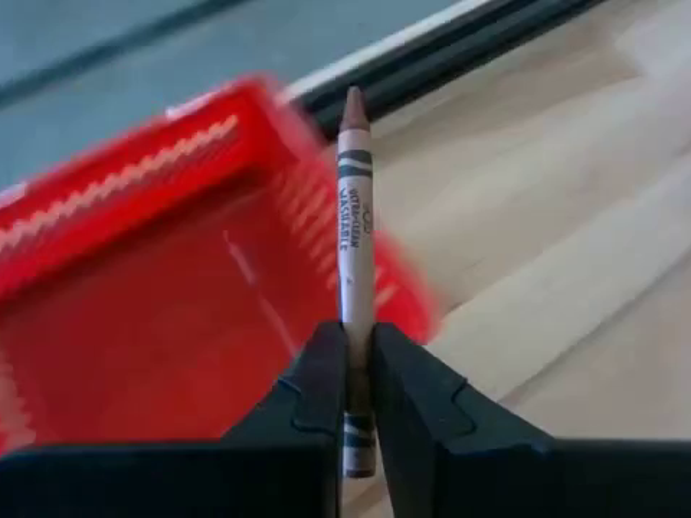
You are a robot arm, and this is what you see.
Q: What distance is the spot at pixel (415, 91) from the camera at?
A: 233 millimetres
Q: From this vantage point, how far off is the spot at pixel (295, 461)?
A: 34 millimetres
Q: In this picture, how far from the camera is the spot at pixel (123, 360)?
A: 185 millimetres
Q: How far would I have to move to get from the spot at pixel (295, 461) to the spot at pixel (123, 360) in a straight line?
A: 176 millimetres
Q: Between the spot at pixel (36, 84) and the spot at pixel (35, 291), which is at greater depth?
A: the spot at pixel (36, 84)
